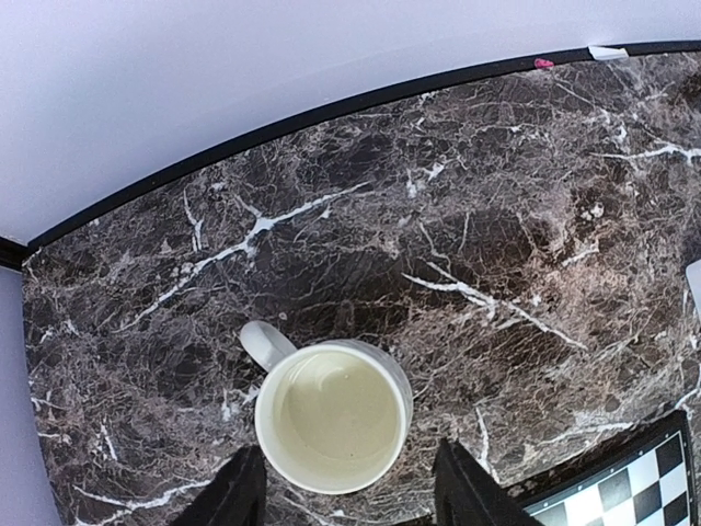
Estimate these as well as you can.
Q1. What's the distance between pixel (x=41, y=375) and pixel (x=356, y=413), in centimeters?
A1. Roughly 37.5 cm

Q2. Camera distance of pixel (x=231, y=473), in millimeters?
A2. Roughly 75 mm

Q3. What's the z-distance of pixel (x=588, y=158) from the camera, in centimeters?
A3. Roughly 30.2 cm

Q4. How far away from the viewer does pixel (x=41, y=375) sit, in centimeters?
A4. Roughly 33.6 cm

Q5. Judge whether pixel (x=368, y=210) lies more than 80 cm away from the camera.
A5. Nope

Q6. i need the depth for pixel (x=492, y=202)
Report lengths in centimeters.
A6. Roughly 30.6 cm

